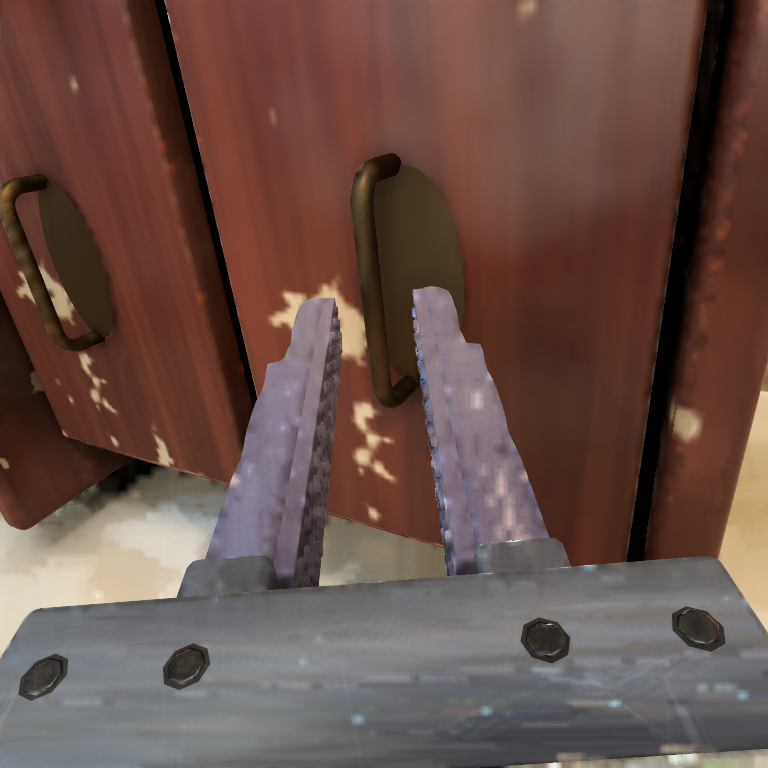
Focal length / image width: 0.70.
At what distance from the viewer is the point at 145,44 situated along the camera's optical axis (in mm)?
207

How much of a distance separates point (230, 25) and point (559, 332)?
14.9 centimetres

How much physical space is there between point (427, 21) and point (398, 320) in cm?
9.3

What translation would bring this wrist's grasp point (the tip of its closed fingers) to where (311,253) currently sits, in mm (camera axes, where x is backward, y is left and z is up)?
(-41, 25, 30)

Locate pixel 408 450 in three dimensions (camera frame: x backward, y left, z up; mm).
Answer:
(-231, -10, -28)

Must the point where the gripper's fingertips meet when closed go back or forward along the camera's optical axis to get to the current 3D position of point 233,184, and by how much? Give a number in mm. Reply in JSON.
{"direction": "forward", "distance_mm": 43}

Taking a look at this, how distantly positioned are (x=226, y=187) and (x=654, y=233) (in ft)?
0.50

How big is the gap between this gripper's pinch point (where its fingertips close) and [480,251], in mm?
42

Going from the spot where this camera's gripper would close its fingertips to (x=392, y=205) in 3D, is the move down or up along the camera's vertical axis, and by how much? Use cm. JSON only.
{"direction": "up", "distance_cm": 3.9}

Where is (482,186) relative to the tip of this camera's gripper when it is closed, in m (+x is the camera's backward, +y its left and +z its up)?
(0.000, -0.032, 0.040)

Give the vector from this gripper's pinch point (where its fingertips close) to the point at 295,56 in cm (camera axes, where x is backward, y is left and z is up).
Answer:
(-0.9, 2.6, 8.5)

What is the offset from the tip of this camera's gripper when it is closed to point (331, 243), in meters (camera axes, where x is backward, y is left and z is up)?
(-0.035, 0.017, 0.032)

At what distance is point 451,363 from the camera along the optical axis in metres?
0.12

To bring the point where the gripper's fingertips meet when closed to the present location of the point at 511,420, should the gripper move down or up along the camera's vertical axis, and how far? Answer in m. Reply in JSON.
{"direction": "down", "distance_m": 0.034}

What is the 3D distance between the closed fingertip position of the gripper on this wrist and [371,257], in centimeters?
1.9

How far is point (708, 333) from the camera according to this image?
150mm

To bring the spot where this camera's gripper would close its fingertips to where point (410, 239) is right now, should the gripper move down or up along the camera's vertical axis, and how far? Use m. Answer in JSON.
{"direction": "up", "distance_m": 0.029}

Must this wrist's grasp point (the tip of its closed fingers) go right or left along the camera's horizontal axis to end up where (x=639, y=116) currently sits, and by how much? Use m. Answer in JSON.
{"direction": "right", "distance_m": 0.068}

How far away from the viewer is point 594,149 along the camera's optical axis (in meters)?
0.15

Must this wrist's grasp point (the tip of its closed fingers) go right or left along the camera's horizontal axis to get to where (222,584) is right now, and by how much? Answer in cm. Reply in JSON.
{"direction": "left", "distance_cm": 2.0}
